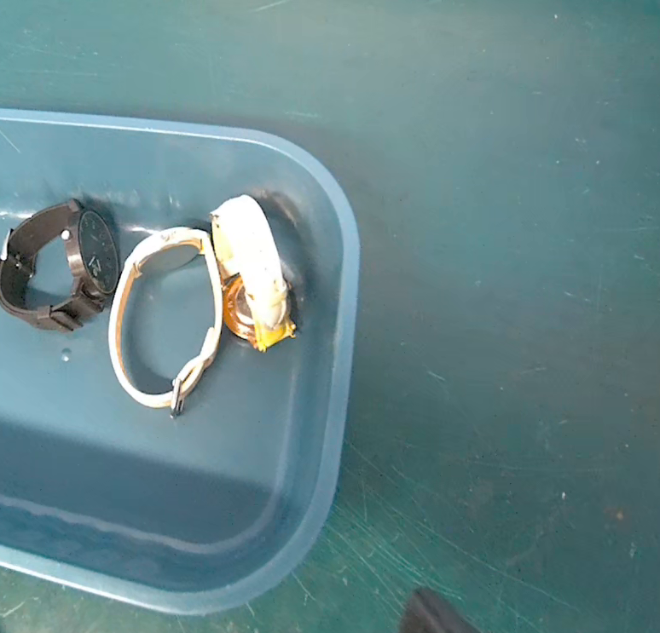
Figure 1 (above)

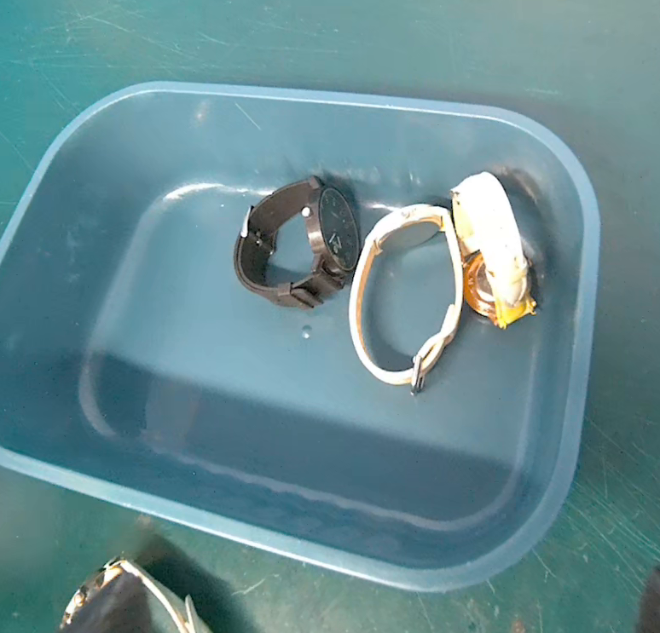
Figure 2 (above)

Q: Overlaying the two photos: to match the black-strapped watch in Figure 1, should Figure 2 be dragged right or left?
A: Left.
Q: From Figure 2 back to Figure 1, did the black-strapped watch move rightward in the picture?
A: No.
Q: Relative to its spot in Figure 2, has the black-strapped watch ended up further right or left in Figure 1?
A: Left.
